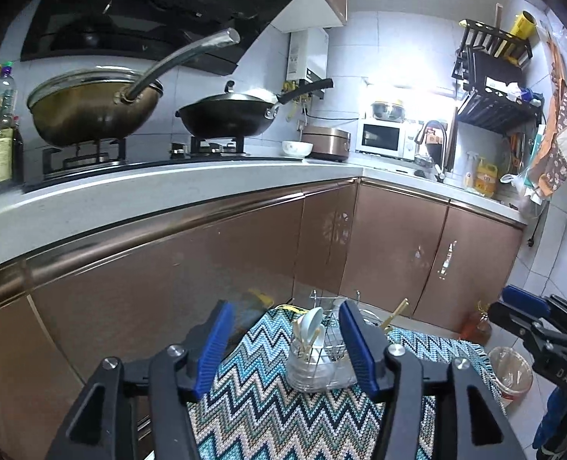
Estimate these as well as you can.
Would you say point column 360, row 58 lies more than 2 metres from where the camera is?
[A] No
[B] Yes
[A]
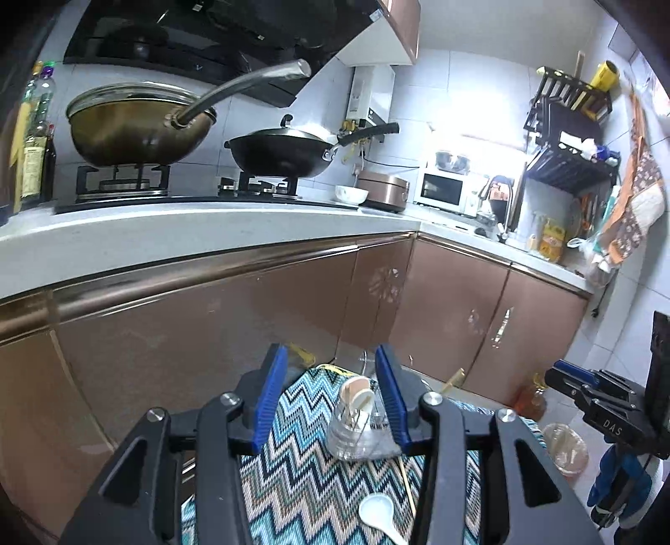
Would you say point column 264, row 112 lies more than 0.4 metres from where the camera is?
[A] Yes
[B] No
[A]
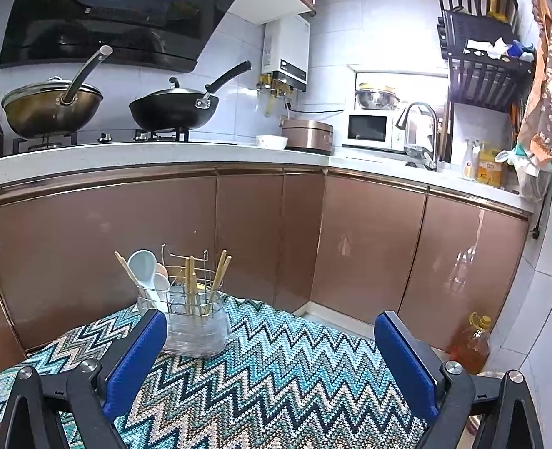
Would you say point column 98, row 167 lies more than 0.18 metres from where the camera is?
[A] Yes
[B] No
[A]
